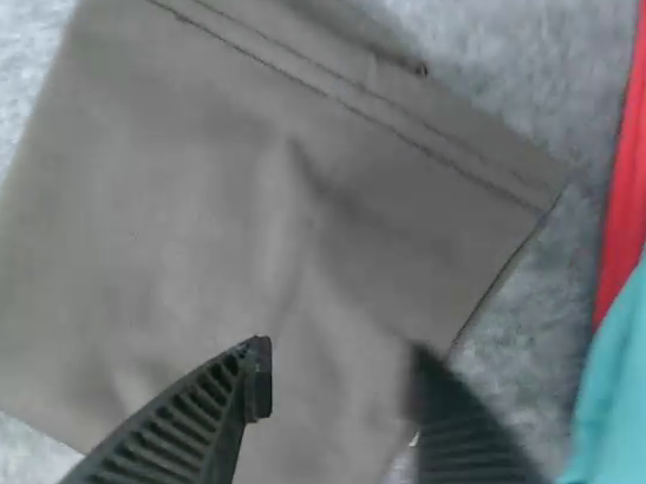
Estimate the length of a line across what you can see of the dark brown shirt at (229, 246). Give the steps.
Physical size ≈ 16.8 cm
Opposite edges: (132, 412), (366, 14)
Size in the image = √((366 - 132)² + (412 - 14)²) = 462 px
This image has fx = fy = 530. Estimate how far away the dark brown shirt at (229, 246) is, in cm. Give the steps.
Depth = focal length · physical size / size in the image = 530 · 16.8 / 462 = 19.3 cm
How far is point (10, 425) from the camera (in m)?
0.21
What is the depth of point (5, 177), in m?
0.20
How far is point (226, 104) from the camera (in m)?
0.19
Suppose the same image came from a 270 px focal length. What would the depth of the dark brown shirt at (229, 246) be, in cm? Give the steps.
Depth = focal length · physical size / size in the image = 270 · 16.8 / 462 = 9.8 cm
